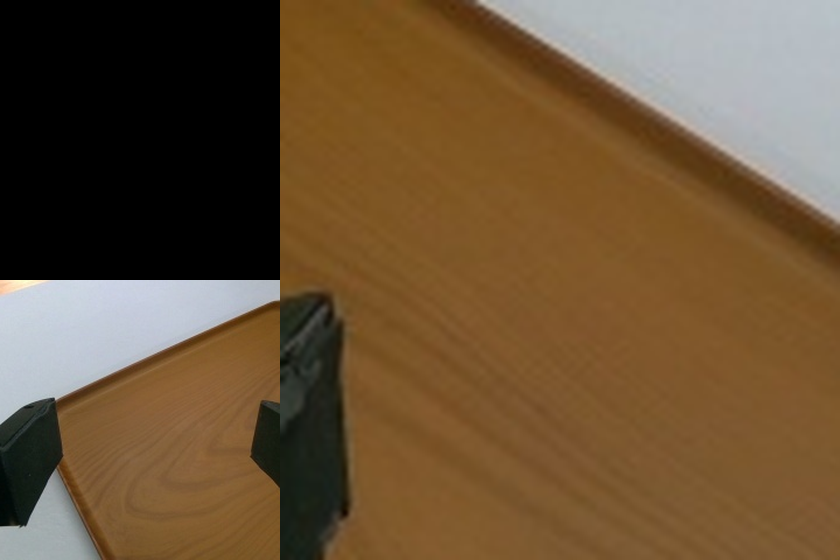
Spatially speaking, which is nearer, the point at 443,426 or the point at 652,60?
the point at 443,426

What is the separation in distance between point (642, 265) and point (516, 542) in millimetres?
83

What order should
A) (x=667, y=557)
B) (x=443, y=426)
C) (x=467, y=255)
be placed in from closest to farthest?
1. (x=667, y=557)
2. (x=443, y=426)
3. (x=467, y=255)

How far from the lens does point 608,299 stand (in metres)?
0.272

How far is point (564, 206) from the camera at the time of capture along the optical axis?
29.4 centimetres

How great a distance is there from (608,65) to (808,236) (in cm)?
9.7

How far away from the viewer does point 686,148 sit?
29.5 centimetres

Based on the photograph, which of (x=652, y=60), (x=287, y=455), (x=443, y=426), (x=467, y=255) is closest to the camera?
(x=287, y=455)

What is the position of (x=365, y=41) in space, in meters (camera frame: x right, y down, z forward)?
(-0.063, -0.077, 0.349)

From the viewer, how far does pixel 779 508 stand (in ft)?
0.755

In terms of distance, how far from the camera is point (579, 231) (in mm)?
288

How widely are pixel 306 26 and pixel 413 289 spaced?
12.4 centimetres

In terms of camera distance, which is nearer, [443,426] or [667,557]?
[667,557]

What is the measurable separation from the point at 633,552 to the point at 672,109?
14.6 centimetres

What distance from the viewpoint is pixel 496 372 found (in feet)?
0.855

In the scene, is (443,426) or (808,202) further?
(808,202)

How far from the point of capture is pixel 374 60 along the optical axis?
34.2 cm

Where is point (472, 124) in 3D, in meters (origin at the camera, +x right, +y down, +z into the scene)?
(-0.026, -0.046, 0.319)

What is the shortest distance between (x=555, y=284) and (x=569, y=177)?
3.9 cm

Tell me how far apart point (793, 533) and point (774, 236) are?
0.085m

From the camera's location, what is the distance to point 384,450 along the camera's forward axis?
0.818 feet

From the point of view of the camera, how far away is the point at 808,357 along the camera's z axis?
0.254m

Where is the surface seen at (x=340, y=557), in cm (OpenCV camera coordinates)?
(-4.8, 6.1, 23.3)
